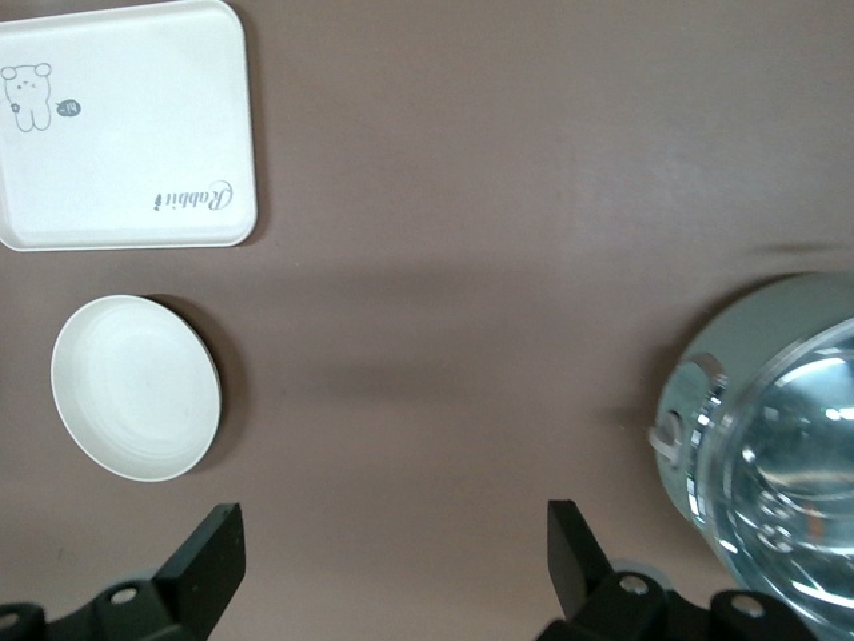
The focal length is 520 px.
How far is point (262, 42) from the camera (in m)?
0.462
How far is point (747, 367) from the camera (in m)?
0.322
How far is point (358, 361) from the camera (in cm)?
49.5
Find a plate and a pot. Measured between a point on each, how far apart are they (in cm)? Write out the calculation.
Plate: at (135, 387), depth: about 55.0 cm
Pot: at (774, 441), depth: about 39.0 cm
Difference across the image: about 57.9 cm
Depth difference = 55.0 - 39.0 = 16.0 cm
Total distance = sqrt(difference across the image^2 + depth difference^2) = sqrt(57.9^2 + 16.0^2) = 60.1 cm
